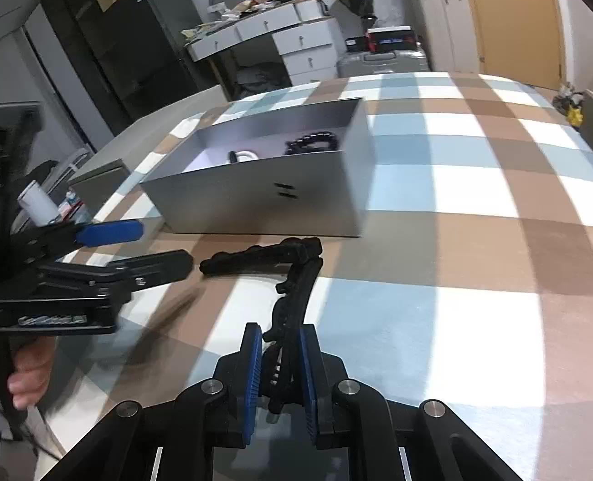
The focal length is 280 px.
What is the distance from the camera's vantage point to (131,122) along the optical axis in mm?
2164

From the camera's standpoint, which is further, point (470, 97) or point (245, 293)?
point (470, 97)

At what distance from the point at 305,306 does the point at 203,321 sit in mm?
76

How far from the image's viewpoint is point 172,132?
52.9 centimetres

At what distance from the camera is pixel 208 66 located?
1.75 metres

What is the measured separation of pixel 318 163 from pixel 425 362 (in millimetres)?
118

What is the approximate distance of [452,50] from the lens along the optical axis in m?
1.08

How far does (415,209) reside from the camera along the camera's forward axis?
18.8cm

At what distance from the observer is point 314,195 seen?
0.17 m

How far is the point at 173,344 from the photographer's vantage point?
165mm

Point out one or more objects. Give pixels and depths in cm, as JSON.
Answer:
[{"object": "box", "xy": [273, 193], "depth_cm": 18.1}, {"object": "white desk", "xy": [273, 29], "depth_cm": 131.7}]

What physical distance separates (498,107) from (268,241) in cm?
34.9

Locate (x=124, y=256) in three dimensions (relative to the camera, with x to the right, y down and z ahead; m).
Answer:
(-0.188, 0.015, 0.266)

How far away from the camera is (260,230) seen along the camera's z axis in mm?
212

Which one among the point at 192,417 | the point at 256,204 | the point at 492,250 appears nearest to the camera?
the point at 192,417

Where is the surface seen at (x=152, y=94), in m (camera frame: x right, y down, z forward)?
(-1.148, -1.221, 1.862)

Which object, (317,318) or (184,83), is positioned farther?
(184,83)

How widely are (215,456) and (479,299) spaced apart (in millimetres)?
161
